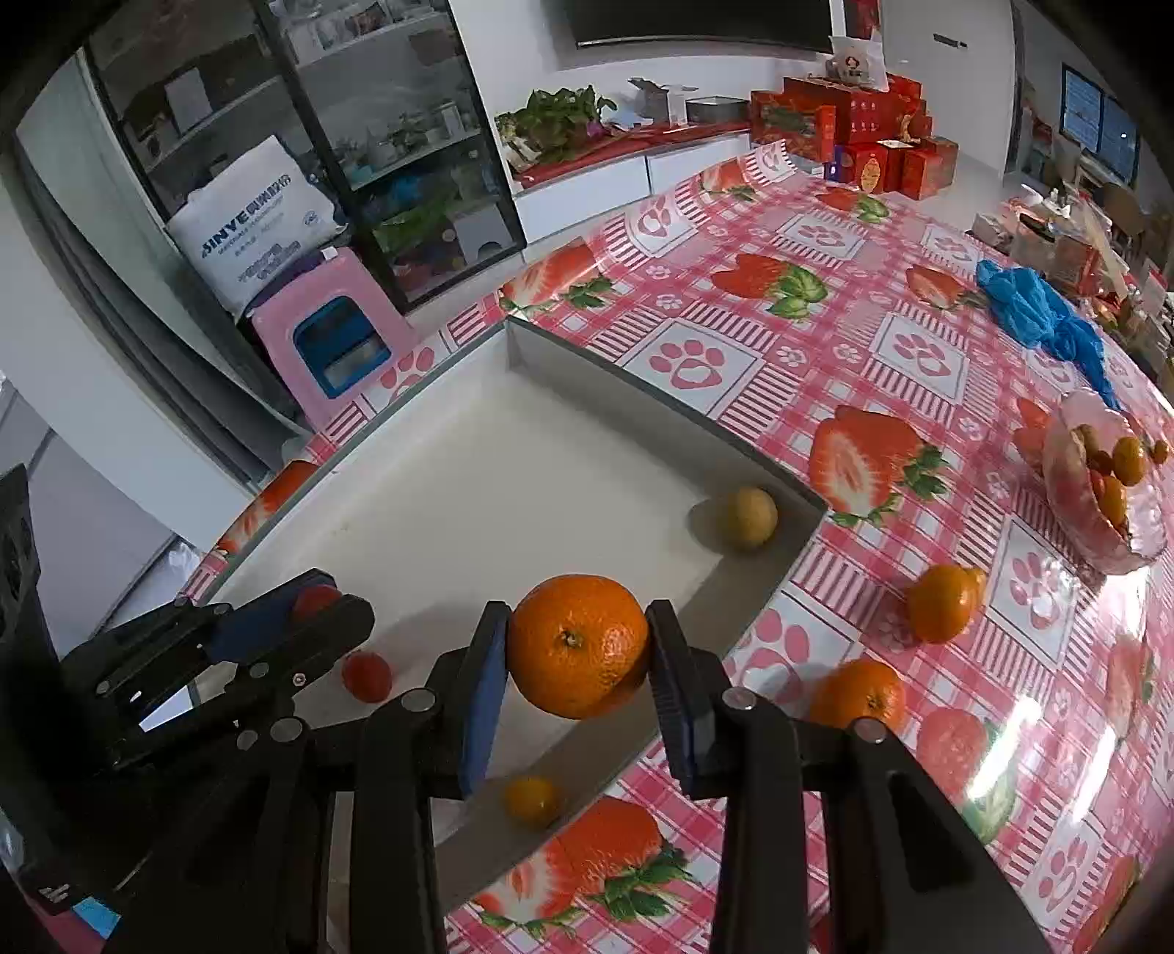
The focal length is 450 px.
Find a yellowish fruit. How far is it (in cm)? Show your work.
Location: (752, 514)
Edges: (751, 486), (751, 549)
Apparent size = 549 - 486 = 63 px
Real size ~ 2.6 cm
Depth = focal length * real size / apparent size = 450 * 2.6 / 63 = 18.6 cm
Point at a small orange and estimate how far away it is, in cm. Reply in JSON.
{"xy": [862, 687], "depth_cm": 12.6}
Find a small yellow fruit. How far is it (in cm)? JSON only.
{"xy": [532, 796], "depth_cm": 13.7}
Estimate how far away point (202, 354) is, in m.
0.68
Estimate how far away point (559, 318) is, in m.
0.29
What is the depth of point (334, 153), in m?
0.80
